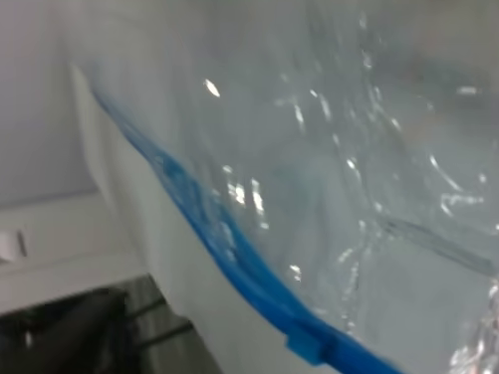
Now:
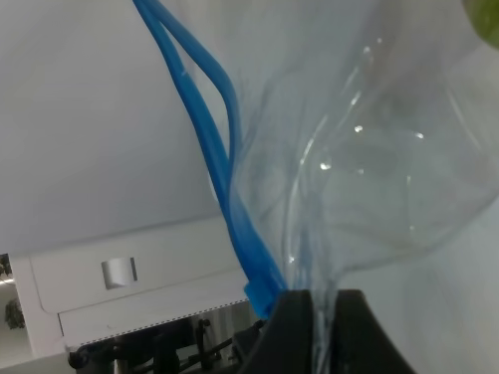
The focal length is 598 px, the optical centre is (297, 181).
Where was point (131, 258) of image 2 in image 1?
[19, 232]
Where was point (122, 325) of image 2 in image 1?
[12, 301]
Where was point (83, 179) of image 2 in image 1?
out of view
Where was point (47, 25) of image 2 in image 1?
out of view
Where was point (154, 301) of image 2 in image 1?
[47, 276]
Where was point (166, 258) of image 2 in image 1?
[59, 231]
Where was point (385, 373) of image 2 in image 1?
on the gripper
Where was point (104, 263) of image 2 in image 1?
out of view
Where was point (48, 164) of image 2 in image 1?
out of view
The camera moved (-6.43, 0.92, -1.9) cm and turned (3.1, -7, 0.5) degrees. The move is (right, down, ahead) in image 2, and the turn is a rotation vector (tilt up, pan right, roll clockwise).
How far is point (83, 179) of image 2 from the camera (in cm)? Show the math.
In image 1: out of view, so can't triangulate
Depth by eye ≈ 89.6 cm
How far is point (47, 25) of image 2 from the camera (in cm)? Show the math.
In image 1: out of view, so can't triangulate
Depth by eye ≈ 73.8 cm
